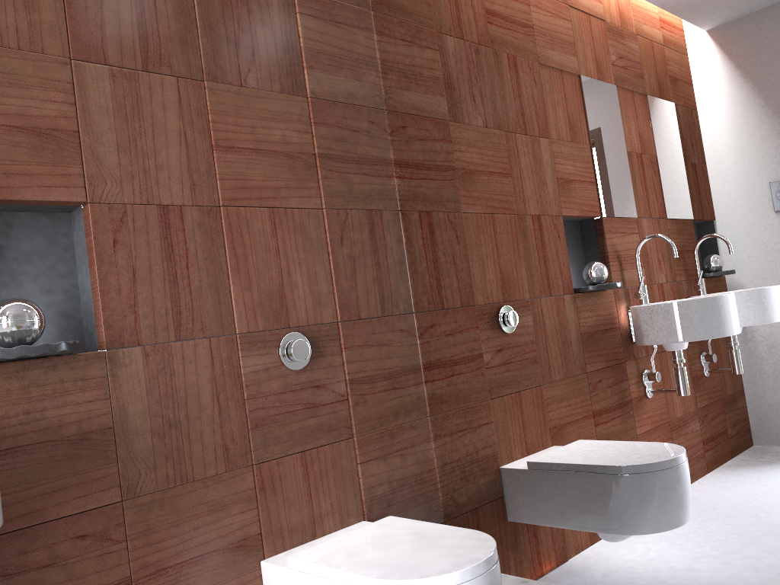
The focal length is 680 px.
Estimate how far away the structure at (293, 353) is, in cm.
173.7
